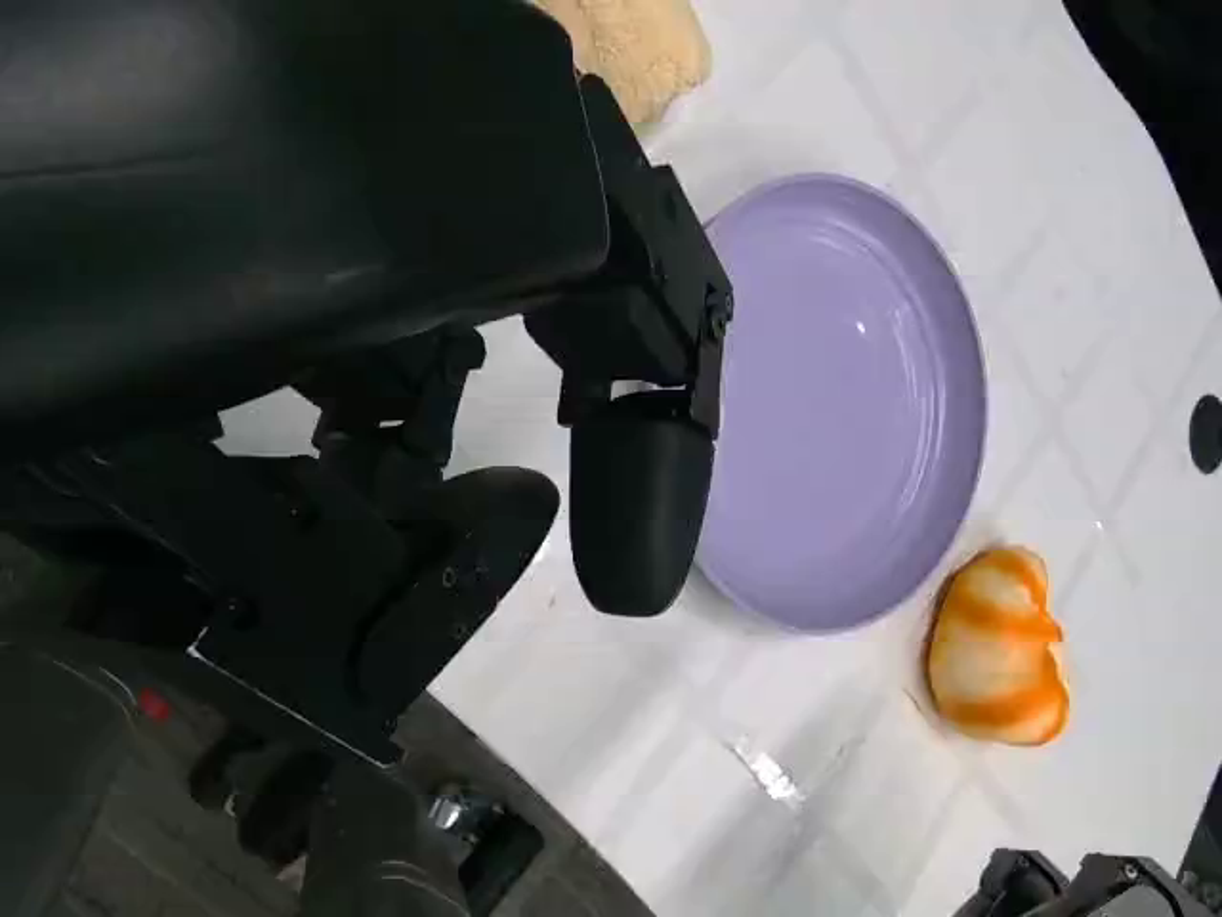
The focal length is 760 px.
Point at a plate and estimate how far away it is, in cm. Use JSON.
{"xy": [860, 423], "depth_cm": 35.8}
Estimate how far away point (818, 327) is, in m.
0.34
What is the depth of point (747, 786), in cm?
33.7
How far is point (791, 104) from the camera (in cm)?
34.1
